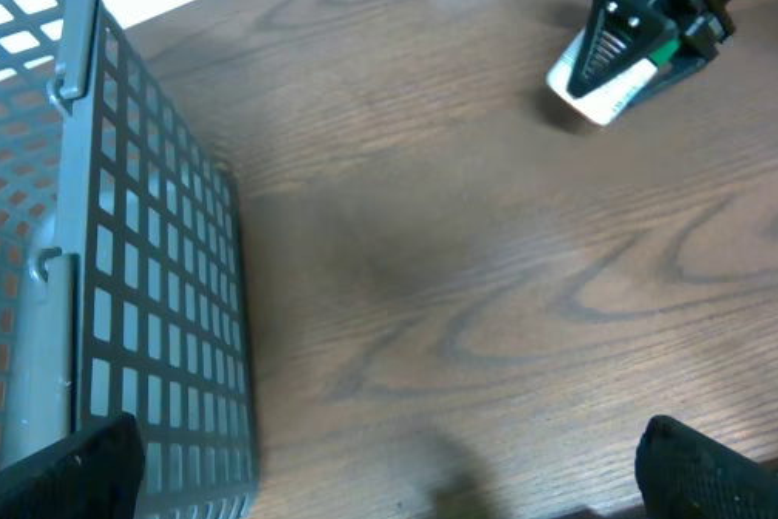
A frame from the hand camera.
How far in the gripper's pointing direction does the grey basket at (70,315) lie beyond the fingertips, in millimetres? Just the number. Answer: 99
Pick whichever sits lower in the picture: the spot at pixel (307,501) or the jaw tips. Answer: the spot at pixel (307,501)
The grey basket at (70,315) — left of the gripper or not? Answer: yes
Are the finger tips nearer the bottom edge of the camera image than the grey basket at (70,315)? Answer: yes
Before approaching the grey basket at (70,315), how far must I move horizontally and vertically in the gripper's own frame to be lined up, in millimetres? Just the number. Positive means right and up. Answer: -128, -34
